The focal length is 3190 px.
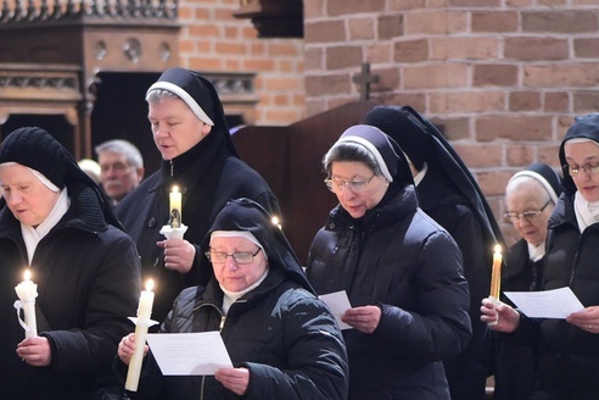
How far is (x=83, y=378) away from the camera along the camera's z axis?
9.49 meters

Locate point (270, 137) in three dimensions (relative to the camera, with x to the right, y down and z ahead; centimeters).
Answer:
(-13, -28, 1436)

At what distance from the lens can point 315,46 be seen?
14840 millimetres

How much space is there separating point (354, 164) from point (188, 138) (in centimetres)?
83

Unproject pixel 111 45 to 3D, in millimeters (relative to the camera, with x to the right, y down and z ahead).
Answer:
(-1336, -1094, 22686)

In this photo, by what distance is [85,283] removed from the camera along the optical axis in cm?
962

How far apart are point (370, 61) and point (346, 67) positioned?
0.25 meters

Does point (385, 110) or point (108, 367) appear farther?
point (385, 110)

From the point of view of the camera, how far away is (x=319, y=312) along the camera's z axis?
8912 millimetres

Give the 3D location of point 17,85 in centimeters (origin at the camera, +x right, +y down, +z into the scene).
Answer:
(-192, -78, 2176)

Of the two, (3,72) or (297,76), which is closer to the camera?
(3,72)

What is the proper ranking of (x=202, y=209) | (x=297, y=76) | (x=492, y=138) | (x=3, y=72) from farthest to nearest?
(x=297, y=76), (x=3, y=72), (x=492, y=138), (x=202, y=209)

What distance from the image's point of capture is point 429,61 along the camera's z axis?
13.9 meters

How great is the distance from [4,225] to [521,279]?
3.23 meters

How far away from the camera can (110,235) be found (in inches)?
381

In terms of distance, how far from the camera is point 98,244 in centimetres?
963

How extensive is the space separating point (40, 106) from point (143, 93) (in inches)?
89.7

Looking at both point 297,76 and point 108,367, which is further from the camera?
point 297,76

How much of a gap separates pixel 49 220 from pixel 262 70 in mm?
17148

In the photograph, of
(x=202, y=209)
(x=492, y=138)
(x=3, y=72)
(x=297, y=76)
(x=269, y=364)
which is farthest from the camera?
(x=297, y=76)

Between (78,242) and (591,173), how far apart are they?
70.3 inches

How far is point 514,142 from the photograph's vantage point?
45.3ft

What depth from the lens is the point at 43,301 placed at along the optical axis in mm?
9656
